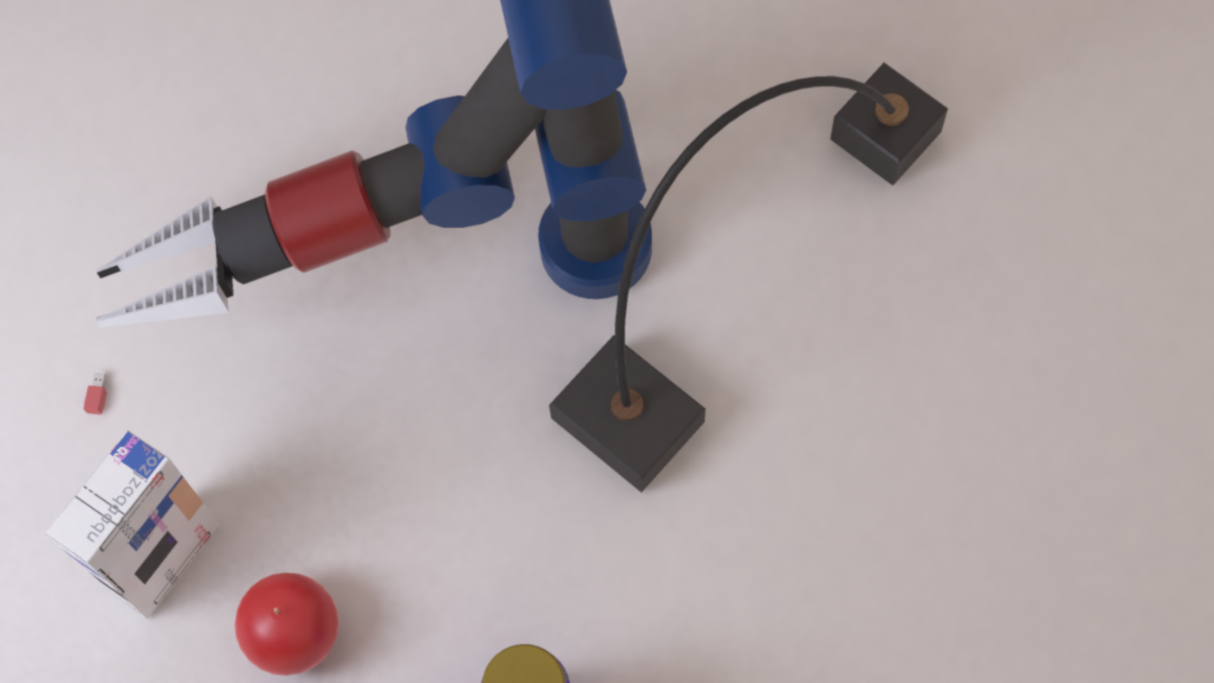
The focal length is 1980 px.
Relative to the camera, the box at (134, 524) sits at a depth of 1.40 meters.
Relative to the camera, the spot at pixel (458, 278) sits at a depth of 1.62 meters.
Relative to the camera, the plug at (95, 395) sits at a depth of 1.58 meters.
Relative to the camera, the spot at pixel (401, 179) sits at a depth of 1.47 meters.
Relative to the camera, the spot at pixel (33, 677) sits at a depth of 1.51 meters.
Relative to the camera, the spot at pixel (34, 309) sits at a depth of 1.62 meters.
